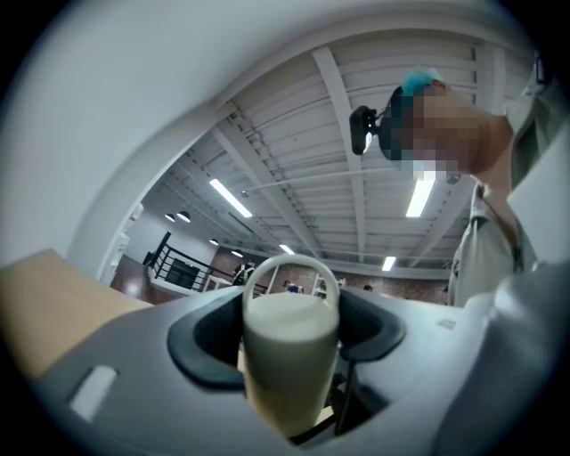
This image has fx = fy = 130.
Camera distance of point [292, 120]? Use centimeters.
144.1 cm.
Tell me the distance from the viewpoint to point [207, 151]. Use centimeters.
Around 229.7 cm.
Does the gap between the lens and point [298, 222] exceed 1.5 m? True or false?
True.
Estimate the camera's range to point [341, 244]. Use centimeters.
Estimated at 388.1 cm.
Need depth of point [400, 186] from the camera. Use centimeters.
Around 168.4 cm.
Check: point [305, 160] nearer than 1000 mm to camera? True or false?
False.
